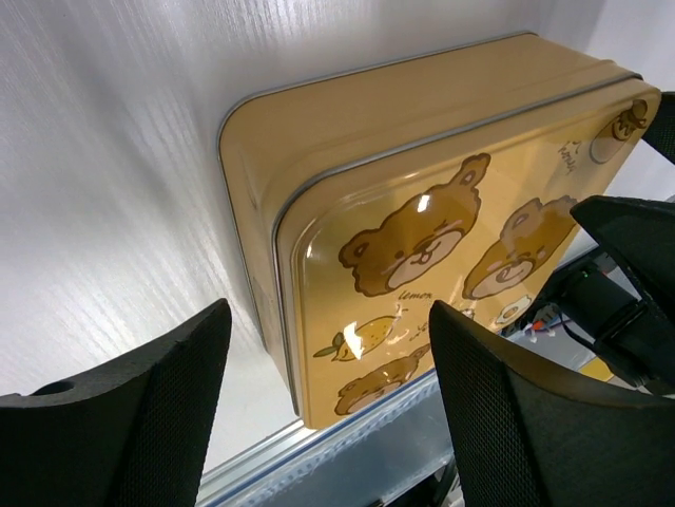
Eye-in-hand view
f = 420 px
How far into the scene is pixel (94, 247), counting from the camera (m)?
Around 0.163 meters
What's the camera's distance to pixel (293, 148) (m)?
Around 0.130 meters
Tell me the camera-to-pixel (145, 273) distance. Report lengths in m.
Around 0.183 meters
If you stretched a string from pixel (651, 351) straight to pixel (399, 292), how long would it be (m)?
Around 0.357 meters
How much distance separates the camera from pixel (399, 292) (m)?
Around 0.170 meters
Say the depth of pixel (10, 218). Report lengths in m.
Around 0.140 meters
